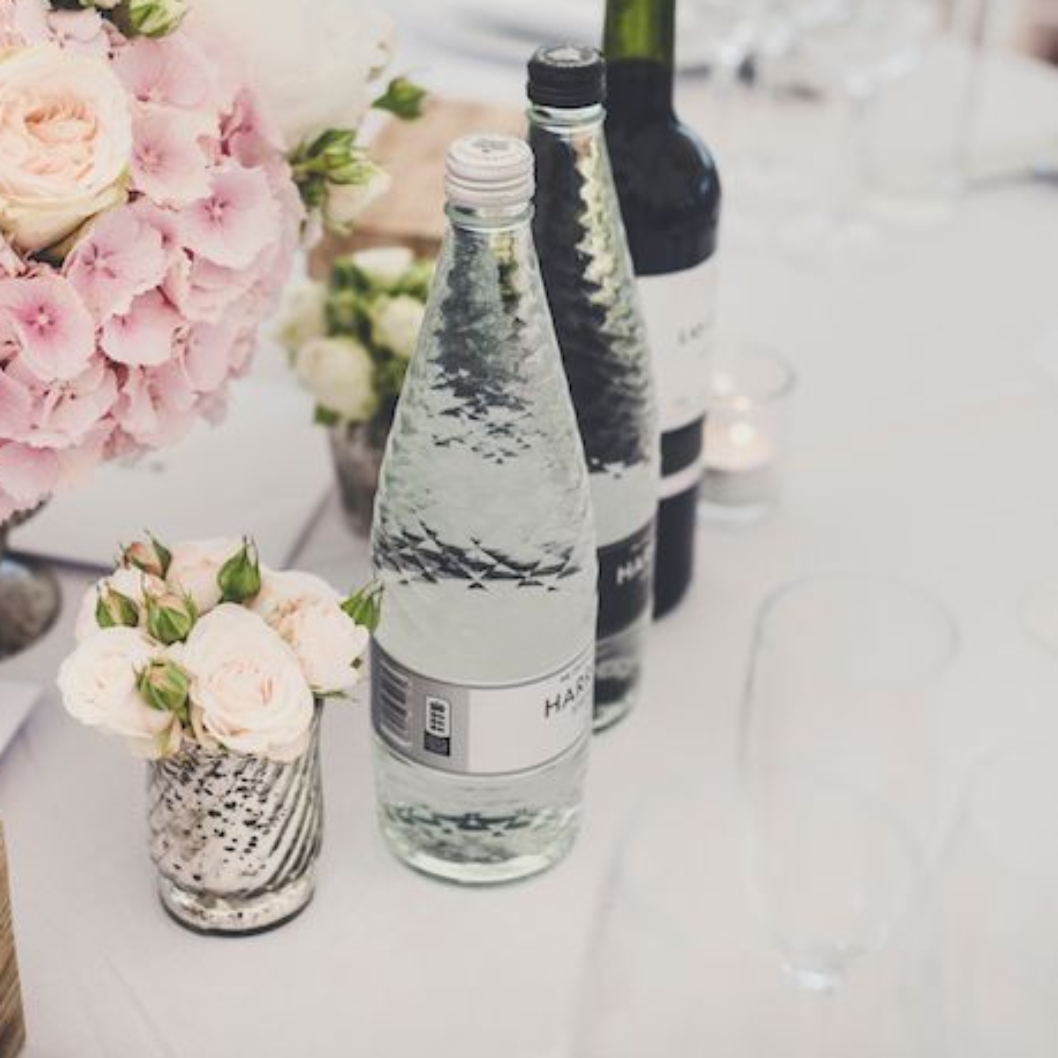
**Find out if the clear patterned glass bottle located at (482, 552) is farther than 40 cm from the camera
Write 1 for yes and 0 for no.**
1

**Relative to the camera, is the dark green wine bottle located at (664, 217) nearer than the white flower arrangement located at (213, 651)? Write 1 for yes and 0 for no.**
0

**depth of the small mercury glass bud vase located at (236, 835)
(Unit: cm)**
100.7 cm

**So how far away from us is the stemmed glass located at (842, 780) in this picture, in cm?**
92.9 cm

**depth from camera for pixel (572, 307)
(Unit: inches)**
42.9 in

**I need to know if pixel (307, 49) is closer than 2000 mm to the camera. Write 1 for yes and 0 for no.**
1

